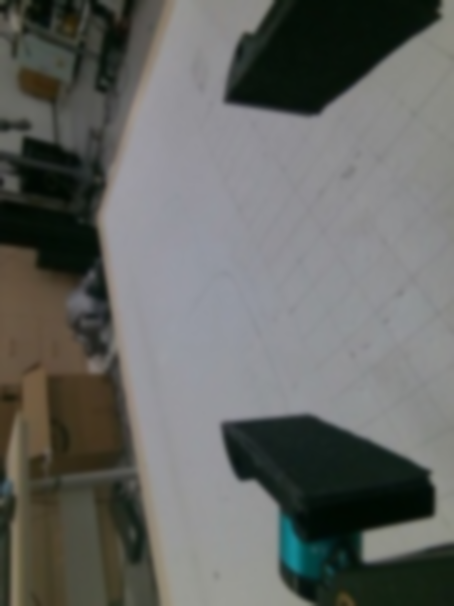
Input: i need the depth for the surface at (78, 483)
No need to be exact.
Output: 178cm.
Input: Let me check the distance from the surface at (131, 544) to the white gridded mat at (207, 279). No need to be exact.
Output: 213cm.
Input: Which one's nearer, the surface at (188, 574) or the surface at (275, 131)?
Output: The surface at (275, 131).
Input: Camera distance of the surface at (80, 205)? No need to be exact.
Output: 341cm.
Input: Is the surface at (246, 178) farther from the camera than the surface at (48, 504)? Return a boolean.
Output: False
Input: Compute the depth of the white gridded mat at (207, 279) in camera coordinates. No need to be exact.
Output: 34cm.
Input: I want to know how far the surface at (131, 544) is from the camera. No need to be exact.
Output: 203cm.
